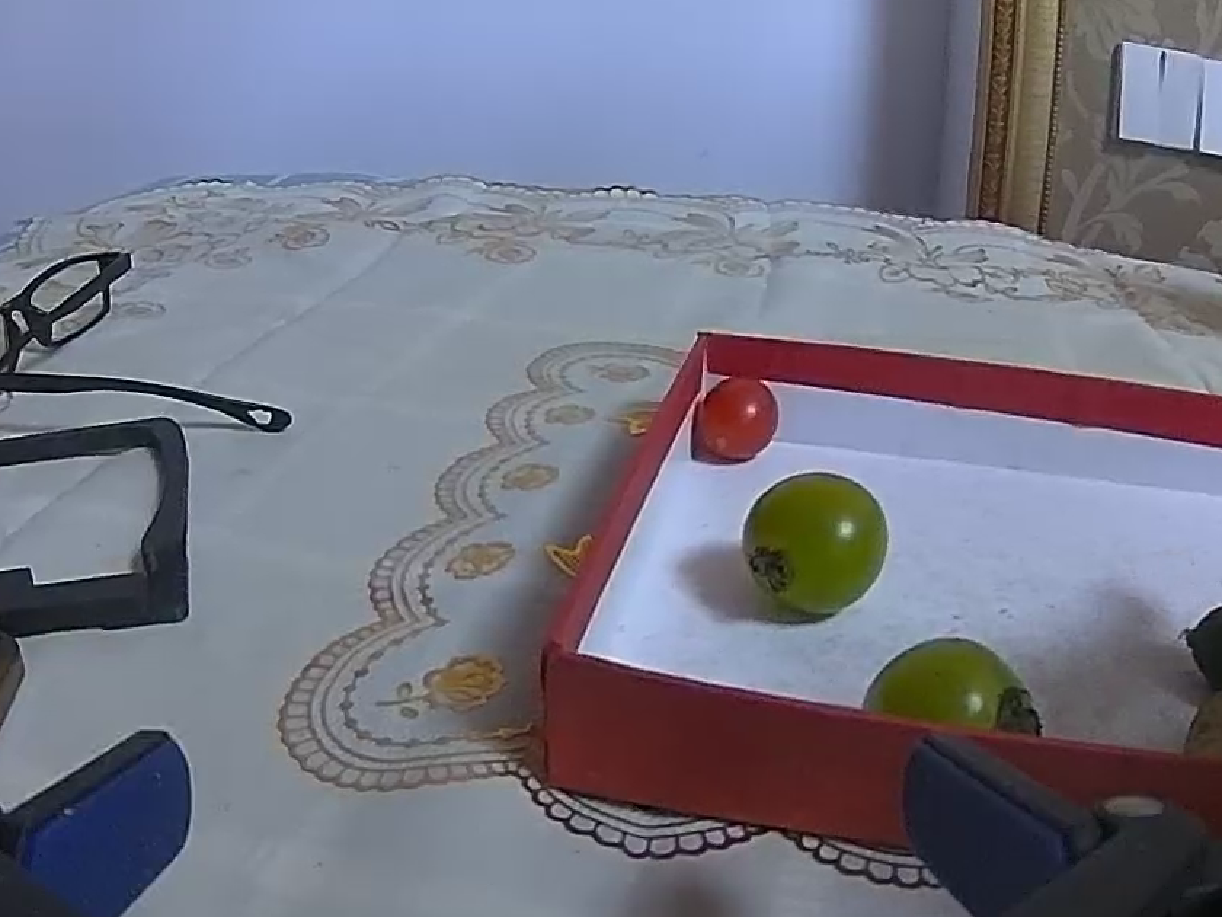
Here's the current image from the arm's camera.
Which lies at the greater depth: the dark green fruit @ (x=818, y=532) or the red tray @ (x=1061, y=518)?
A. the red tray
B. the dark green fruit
A
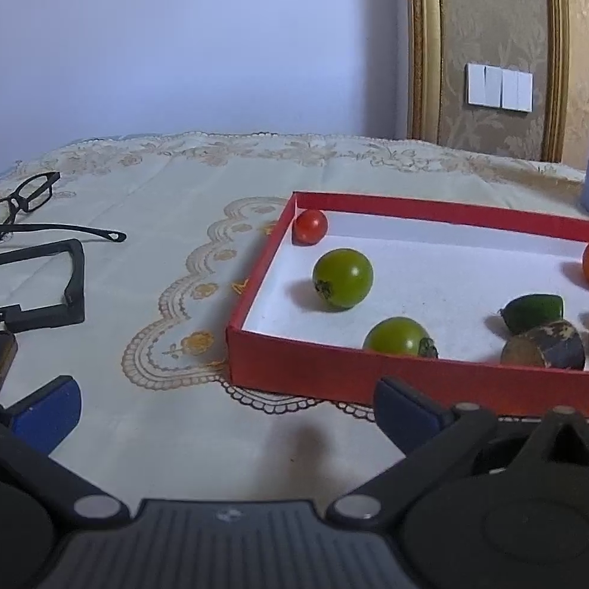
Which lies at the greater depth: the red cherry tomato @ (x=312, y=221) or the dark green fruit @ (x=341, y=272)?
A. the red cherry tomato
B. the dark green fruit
A
